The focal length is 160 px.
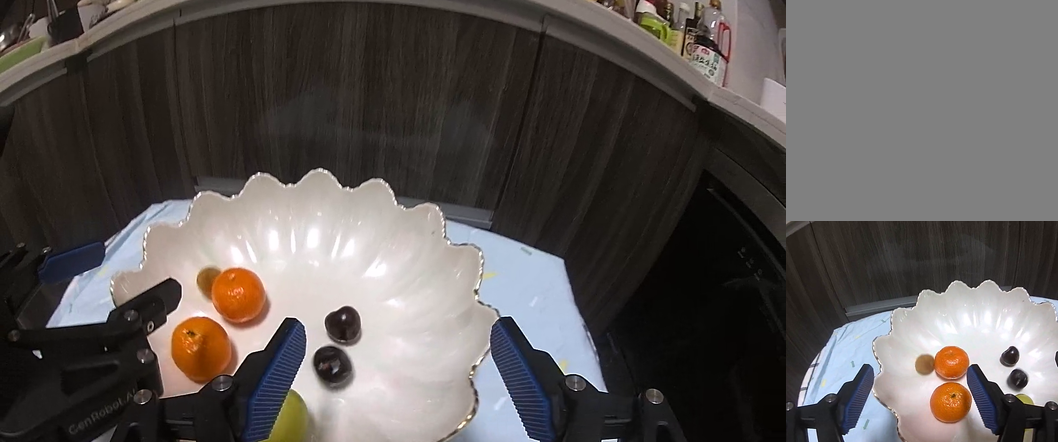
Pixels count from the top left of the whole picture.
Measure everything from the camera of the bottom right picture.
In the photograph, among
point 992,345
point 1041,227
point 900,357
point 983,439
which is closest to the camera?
point 983,439

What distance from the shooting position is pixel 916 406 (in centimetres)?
17.5

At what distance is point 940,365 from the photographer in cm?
19.7

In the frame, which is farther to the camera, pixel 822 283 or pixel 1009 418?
pixel 822 283

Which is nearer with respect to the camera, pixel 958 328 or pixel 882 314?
pixel 958 328

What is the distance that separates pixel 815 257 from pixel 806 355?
536 millimetres

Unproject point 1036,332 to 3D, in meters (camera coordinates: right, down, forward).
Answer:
(0.192, 0.004, 0.218)

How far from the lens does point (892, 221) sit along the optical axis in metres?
0.324

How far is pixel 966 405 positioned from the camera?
0.508ft

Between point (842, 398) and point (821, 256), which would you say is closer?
point (842, 398)

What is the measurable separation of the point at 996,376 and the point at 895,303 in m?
0.370

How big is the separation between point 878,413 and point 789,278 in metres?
0.530

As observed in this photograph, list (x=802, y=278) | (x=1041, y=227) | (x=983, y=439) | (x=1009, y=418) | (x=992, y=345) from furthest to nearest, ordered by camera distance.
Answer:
(x=802, y=278)
(x=1041, y=227)
(x=992, y=345)
(x=983, y=439)
(x=1009, y=418)

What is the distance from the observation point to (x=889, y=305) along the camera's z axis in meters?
0.486

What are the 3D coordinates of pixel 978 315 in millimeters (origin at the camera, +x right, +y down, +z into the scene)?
(100, -27, 270)

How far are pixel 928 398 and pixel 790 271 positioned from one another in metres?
0.560

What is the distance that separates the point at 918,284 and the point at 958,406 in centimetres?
37.7

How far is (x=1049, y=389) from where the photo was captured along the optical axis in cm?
15.8

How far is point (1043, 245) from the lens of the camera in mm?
355

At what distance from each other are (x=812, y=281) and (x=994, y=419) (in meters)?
0.560

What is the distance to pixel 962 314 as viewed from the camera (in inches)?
10.67

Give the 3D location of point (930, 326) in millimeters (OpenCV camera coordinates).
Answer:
(13, -8, 258)

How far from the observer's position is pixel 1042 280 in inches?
17.56
